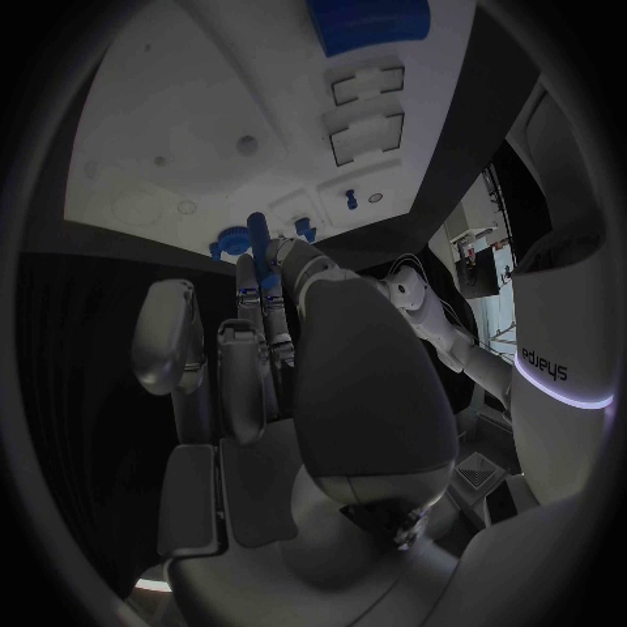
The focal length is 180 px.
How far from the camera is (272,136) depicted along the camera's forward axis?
0.369 ft

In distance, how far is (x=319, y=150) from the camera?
5.90 inches

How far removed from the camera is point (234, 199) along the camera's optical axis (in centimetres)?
18.0

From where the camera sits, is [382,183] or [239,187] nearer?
[239,187]

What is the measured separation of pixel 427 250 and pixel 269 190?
63.83 inches

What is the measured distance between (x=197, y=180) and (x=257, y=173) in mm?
57

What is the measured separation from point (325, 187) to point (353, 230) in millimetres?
171

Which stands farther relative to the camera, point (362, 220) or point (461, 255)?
point (461, 255)

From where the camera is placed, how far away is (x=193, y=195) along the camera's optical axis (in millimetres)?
148

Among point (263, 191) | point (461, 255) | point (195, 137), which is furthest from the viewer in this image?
point (461, 255)

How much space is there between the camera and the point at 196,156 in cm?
10.1

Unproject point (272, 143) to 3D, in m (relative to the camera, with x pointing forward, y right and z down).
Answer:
(0.118, -0.031, -0.113)

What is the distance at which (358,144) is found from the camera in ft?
0.42

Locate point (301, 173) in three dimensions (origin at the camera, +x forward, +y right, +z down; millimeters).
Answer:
(174, -9, -126)

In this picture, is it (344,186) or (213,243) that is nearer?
(344,186)

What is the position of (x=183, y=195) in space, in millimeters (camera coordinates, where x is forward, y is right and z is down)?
(141, -132, -99)

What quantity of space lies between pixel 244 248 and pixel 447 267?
1.81 meters

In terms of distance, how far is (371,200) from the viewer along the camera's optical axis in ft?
0.80

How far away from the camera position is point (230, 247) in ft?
0.82

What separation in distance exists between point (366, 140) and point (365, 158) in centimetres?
4.8

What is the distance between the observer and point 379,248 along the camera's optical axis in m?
0.52

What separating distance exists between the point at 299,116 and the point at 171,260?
0.28 m

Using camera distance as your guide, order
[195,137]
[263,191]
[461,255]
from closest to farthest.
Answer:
[195,137] < [263,191] < [461,255]
